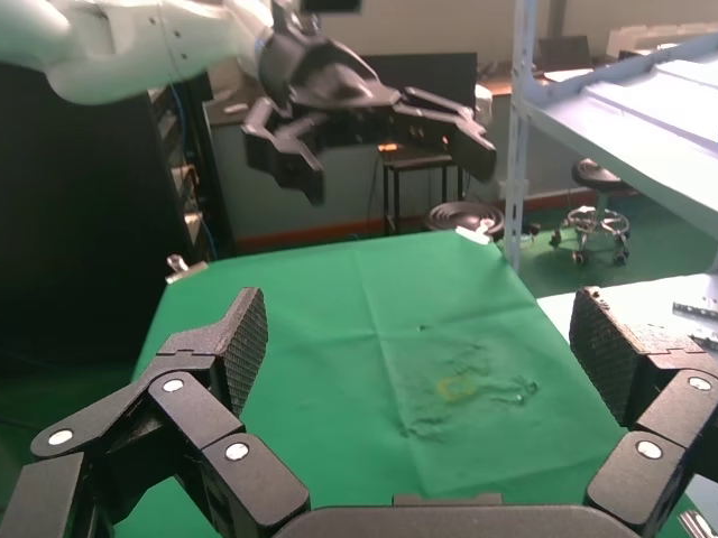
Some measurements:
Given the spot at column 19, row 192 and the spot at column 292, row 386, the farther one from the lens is the spot at column 19, row 192.
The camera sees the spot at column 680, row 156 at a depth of 49 centimetres.
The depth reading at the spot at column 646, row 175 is 45 centimetres.
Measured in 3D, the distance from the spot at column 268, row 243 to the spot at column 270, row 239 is 3 centimetres.
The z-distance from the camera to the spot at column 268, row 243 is 296 centimetres.
